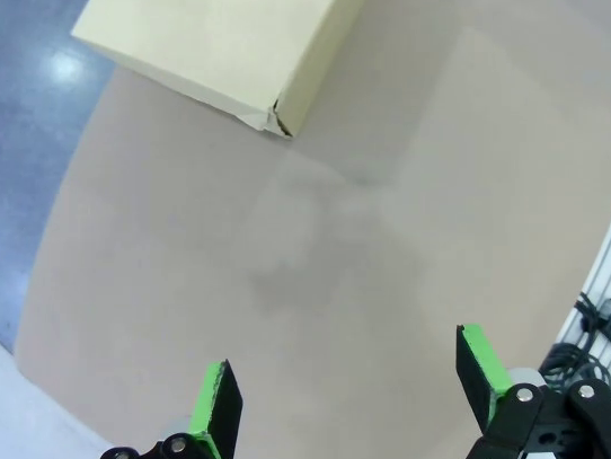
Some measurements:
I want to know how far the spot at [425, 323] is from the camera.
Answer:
40.7 centimetres
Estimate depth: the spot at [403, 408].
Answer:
41.3 centimetres
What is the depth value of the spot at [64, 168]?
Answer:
135.0 centimetres
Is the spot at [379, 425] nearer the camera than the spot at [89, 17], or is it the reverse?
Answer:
The spot at [89, 17]
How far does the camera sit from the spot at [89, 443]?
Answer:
132.2 centimetres
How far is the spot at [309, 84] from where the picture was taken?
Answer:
35.0 centimetres
